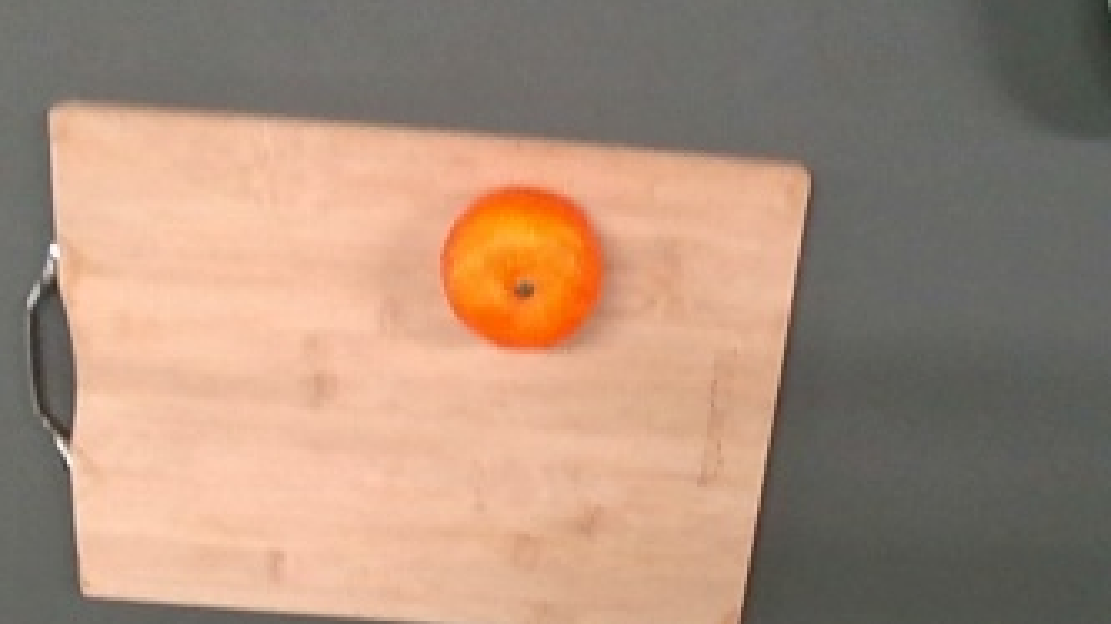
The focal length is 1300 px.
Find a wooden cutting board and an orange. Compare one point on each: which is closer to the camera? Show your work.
Wooden cutting board: pixel (298, 442), depth ≈ 61.1 cm
Orange: pixel (522, 251), depth ≈ 52.0 cm
Comparison: 52.0 < 61.1
Closer to the camera: orange
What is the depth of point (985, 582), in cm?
65.7
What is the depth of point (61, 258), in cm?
57.8
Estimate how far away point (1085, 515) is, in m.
0.644
